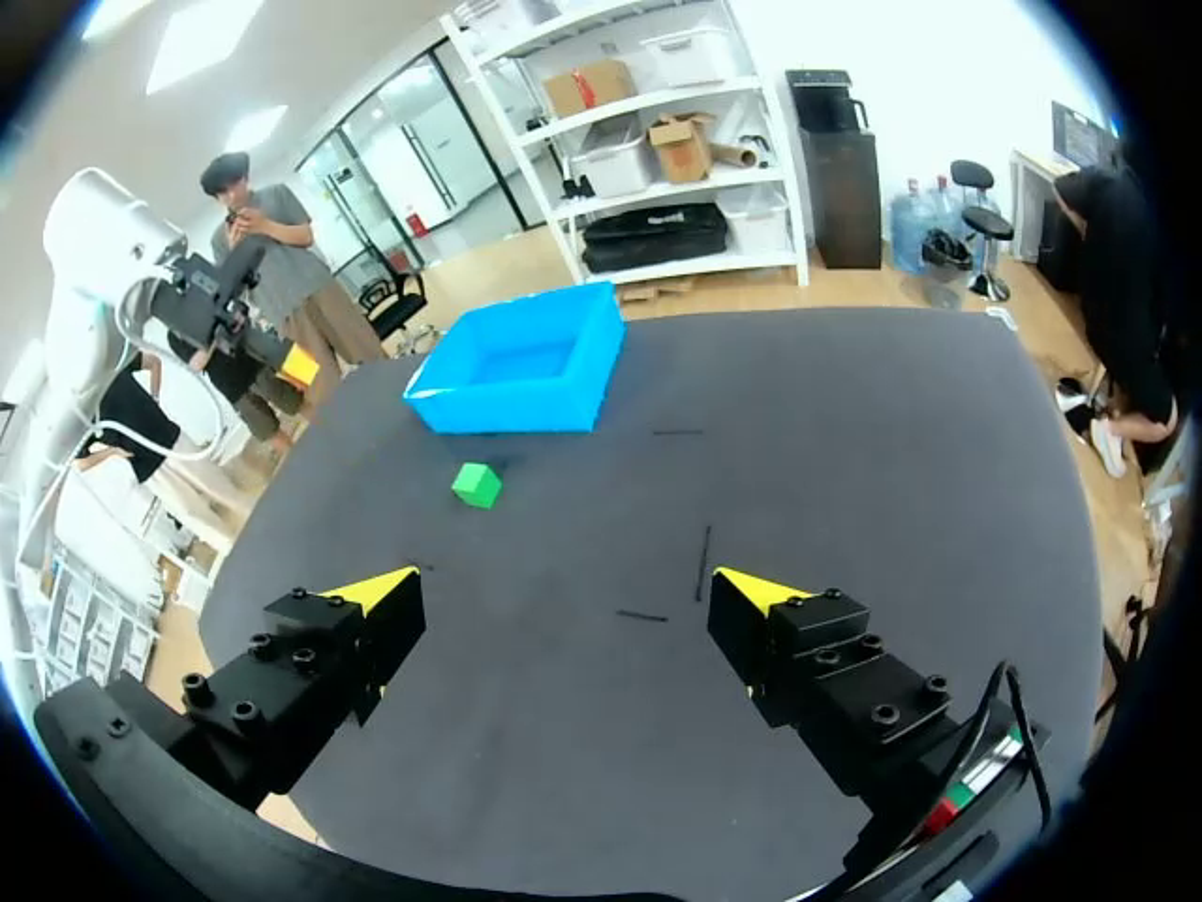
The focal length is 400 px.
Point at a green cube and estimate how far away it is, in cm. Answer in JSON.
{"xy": [476, 485], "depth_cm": 35.8}
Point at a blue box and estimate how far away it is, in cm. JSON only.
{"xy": [517, 386], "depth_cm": 35.8}
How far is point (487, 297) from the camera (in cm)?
256.8
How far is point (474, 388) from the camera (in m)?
0.38
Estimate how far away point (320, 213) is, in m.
3.06
